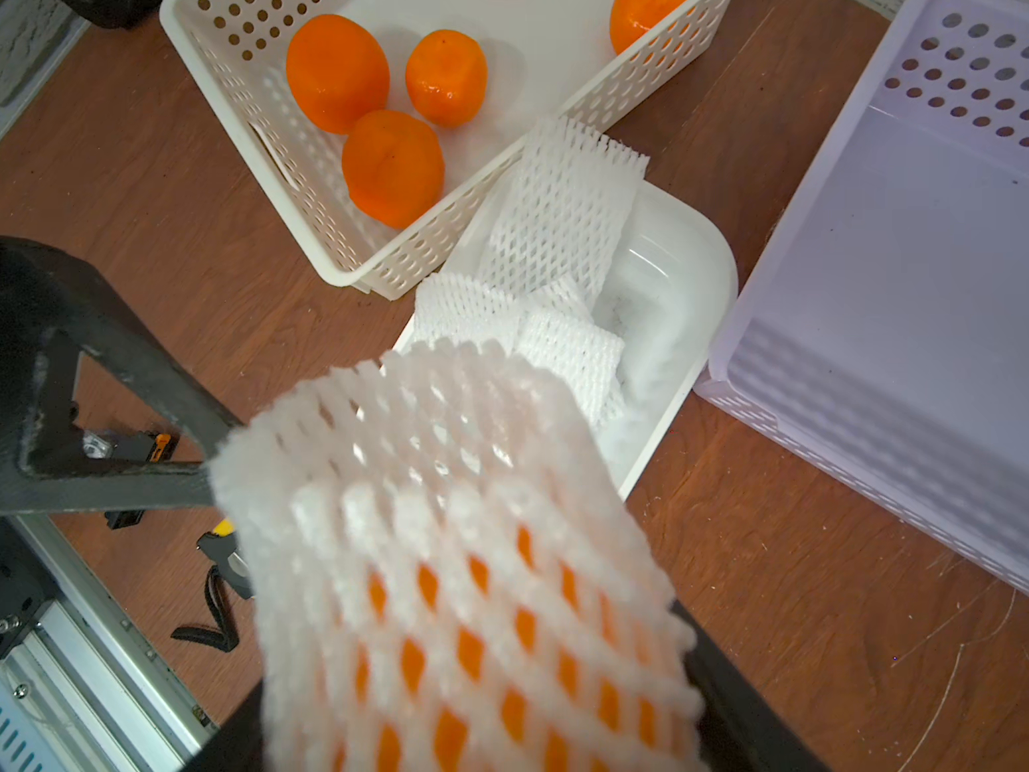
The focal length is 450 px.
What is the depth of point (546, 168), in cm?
25.9
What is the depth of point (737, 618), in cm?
29.8
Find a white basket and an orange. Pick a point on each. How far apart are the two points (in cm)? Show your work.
White basket: pixel (230, 18), depth ≈ 35.0 cm
Orange: pixel (336, 62), depth ≈ 31.8 cm
Offset across the image ≈ 10.9 cm
Depth offset = 35.0 - 31.8 = 3.2 cm
Straight-line distance = √(offset across the image² + depth offset²) = √(10.9² + 3.2²) = 11.4 cm
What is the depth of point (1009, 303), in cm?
29.5
